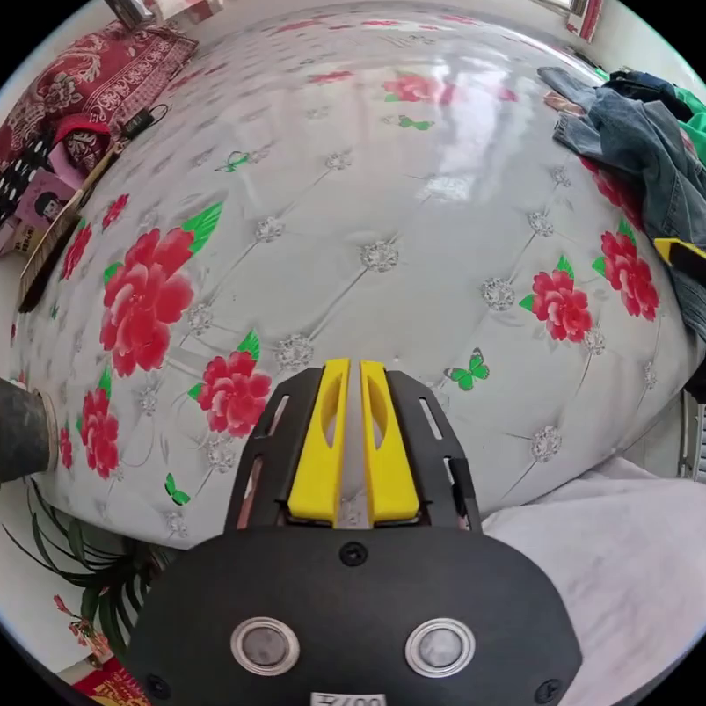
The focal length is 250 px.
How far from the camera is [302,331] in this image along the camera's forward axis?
0.272 meters

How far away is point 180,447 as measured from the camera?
0.264 m

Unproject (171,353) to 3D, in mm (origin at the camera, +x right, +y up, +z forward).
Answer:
(-250, 1, 288)

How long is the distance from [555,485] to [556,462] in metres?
0.030

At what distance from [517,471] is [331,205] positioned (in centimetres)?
39.3

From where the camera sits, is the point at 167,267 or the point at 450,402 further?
the point at 167,267

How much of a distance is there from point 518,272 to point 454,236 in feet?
0.304

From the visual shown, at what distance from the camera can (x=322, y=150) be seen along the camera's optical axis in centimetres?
31.4

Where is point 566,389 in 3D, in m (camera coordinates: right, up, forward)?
(0.253, -0.042, 0.225)

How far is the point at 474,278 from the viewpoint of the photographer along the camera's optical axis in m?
0.262

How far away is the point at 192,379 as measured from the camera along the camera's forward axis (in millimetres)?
278

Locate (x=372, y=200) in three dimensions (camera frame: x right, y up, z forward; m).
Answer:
(0.024, 0.200, 0.289)

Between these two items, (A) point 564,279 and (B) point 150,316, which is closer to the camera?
(A) point 564,279

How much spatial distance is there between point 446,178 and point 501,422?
1.068ft

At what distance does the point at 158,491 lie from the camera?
0.842 ft

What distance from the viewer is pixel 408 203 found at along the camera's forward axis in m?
0.284

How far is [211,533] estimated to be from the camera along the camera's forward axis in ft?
0.789

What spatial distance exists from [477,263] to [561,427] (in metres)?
0.220

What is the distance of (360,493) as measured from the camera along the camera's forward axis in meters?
0.228

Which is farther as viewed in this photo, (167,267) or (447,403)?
(167,267)

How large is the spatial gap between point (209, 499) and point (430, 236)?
0.424 metres
